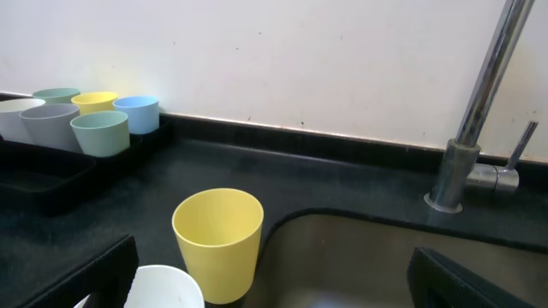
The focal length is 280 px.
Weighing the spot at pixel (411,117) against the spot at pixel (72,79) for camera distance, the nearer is the spot at pixel (411,117).
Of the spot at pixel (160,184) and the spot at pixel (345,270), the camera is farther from the spot at pixel (160,184).
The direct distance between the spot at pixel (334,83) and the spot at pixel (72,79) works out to 53.9 cm.
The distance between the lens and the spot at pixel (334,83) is 45.7 cm.
